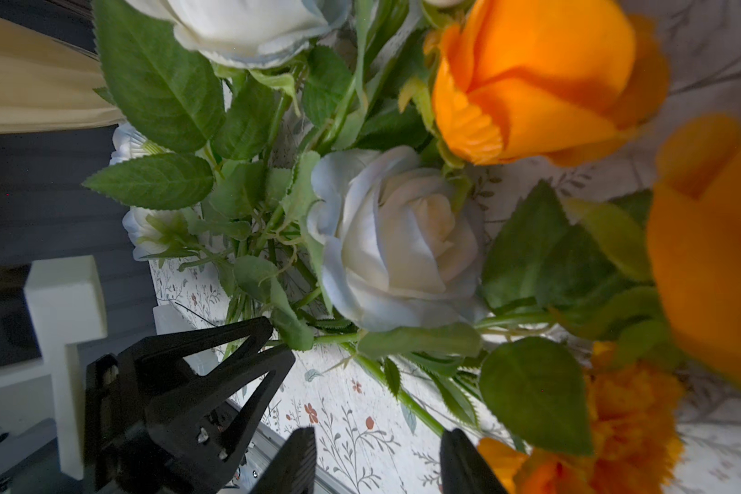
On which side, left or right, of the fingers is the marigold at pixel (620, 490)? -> Easy: right.
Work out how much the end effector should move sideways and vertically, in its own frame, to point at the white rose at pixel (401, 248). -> It's 0.6 centimetres right and 4.7 centimetres up.
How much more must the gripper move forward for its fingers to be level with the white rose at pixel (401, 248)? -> 3.2 centimetres from the fingertips.
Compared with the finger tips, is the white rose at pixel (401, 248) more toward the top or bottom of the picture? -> The white rose at pixel (401, 248) is nearer the top of the picture than the finger tips.
